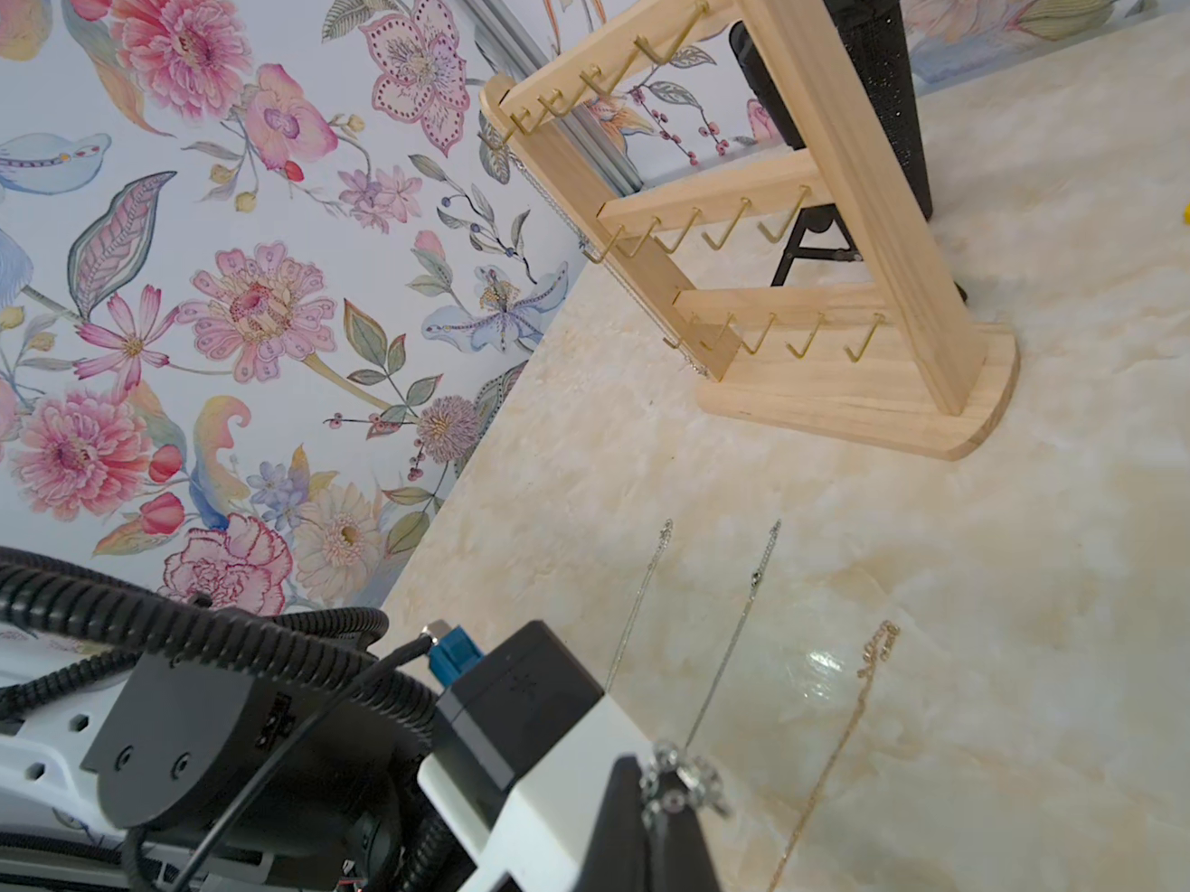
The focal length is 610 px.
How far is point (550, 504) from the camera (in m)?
0.627
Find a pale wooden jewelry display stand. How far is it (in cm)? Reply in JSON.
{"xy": [824, 392], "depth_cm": 44.3}
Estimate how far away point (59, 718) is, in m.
0.221
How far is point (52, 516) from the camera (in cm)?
60.7
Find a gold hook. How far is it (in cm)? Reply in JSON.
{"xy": [703, 8], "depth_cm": 23.6}
